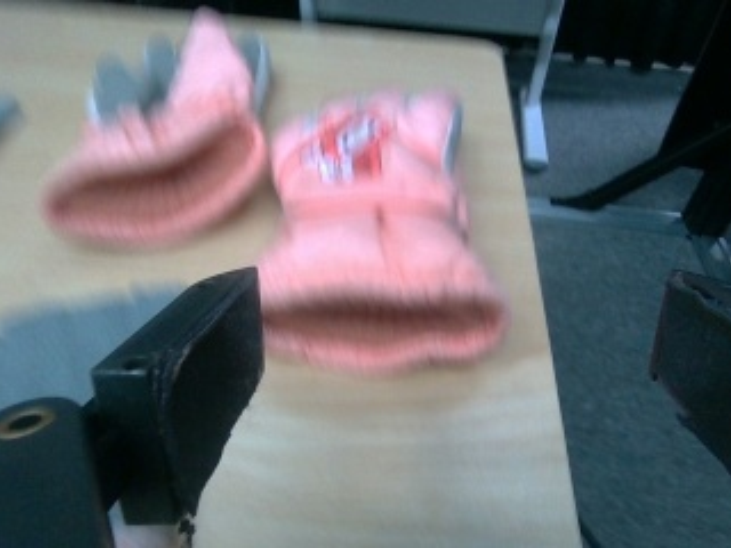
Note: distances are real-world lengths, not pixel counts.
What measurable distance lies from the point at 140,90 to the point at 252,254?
0.397ft

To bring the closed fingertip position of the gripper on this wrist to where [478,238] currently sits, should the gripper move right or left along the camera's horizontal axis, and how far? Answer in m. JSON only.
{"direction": "right", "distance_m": 0.040}

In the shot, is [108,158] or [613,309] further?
[613,309]

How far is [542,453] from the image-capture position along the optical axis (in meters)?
0.17

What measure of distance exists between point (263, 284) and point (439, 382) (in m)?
0.08

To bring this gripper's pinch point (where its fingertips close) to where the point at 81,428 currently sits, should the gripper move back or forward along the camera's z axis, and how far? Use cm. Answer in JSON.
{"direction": "back", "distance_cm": 5.1}

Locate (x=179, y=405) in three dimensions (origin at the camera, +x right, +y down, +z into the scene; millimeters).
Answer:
(-24, 17, 67)

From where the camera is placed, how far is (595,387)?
0.88m

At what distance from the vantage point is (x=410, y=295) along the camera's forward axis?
16.1 centimetres

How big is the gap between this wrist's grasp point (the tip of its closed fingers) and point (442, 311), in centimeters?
7.1

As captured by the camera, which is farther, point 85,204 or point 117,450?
point 85,204

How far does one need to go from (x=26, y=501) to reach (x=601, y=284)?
1.15 meters

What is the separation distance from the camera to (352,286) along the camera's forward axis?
161mm

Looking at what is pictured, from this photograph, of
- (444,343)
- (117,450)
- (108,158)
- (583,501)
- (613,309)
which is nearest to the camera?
(117,450)

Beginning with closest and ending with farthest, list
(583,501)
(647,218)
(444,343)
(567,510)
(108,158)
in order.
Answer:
1. (567,510)
2. (444,343)
3. (108,158)
4. (583,501)
5. (647,218)

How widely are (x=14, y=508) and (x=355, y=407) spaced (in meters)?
0.14

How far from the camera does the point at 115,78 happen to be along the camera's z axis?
308mm

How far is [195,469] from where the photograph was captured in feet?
0.23

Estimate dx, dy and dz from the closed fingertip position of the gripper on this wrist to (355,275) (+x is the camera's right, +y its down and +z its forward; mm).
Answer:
(-22, -6, 50)

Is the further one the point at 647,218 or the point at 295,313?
the point at 647,218

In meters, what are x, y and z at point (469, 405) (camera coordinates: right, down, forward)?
(0.039, 0.050, 0.185)

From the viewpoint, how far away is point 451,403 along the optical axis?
18.5cm

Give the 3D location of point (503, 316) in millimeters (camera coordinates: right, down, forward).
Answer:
(49, 15, 174)

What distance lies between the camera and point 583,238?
1.17m

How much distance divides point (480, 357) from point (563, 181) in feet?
4.15

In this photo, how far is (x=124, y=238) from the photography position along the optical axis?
0.24 metres

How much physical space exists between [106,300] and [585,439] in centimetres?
80.7
